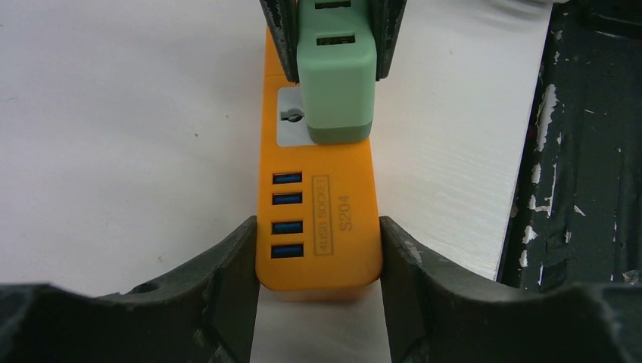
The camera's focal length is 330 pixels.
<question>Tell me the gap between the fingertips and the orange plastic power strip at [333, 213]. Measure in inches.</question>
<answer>0.9</answer>
